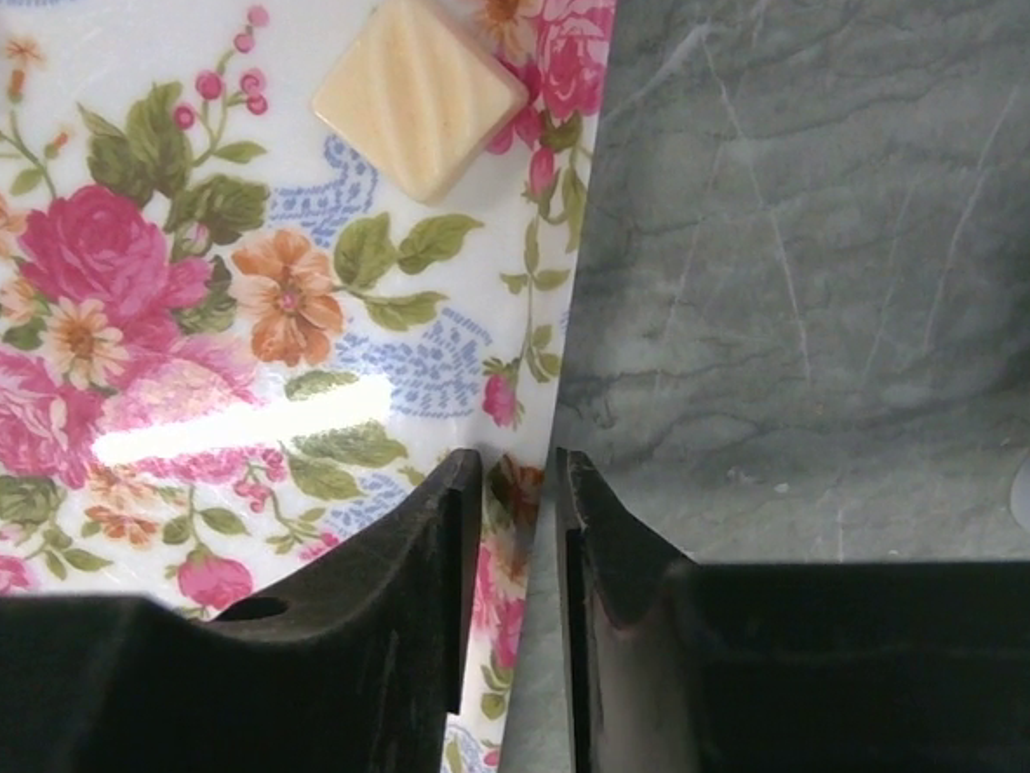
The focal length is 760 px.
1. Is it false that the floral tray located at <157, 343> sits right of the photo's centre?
yes
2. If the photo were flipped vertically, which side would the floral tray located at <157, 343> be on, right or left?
left
